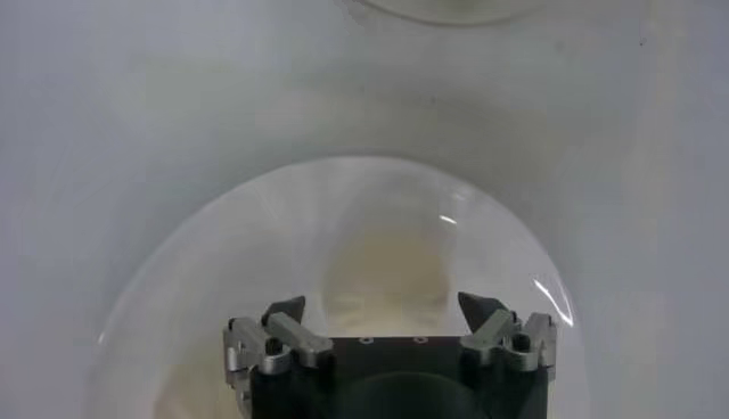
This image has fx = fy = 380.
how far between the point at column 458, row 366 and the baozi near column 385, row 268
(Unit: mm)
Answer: 105 millimeters
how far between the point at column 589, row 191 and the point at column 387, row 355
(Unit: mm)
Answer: 222 millimeters
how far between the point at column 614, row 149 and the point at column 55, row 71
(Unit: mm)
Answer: 383 millimeters
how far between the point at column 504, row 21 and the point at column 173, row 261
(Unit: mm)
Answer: 274 millimeters
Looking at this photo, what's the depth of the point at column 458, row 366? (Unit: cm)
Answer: 14.8 centimeters
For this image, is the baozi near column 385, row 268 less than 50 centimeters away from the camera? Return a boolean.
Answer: true
